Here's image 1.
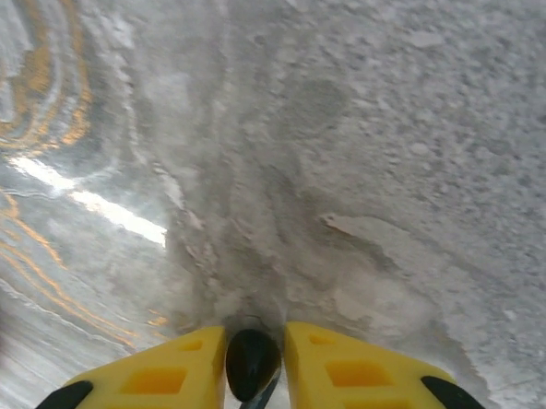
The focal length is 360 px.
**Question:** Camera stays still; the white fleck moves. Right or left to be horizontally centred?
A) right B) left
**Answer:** B

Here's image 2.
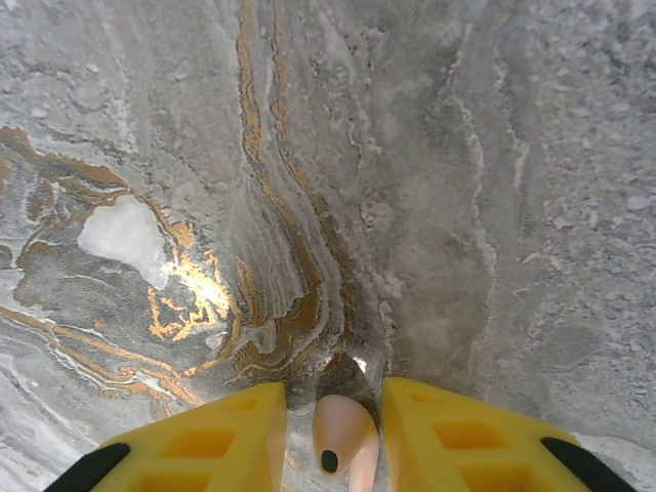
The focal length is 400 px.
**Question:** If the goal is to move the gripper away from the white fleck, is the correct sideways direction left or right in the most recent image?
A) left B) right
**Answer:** B

